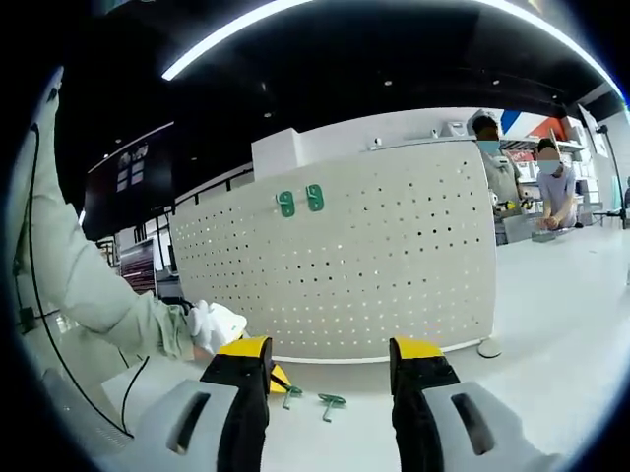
How far off is the pegboard at (394,256) from whoever took this picture? Reply in plain English.
Answer:
Estimated at 0.315 metres.
camera to pixel (331,294) distance pls
Reply in plain English.
Answer:
That's 0.348 metres.
Let me know the depth of pixel (208,285). Reply in plain English.
Answer:
I'd say 0.426 metres.
What's the distance between the pegboard at (394,256) and pixel (310,187)? Reply in plain English.
Answer:
Somewhere around 0.175 metres.
What's the depth of pixel (397,136) in this frame? Reply in plain English.
Answer:
Roughly 2.460 metres from the viewpoint.
what's the real distance pixel (315,264) to pixel (208,285)
Reply in plain English.
Answer:
I'd say 0.276 metres.
What's the distance to pixel (315,264) from the camera position? Reply in plain English.
Answer:
Approximately 0.349 metres.
From the viewpoint of this shot, is pixel (310,187) under 0.6 metres away? (yes/no)
Answer:
Yes
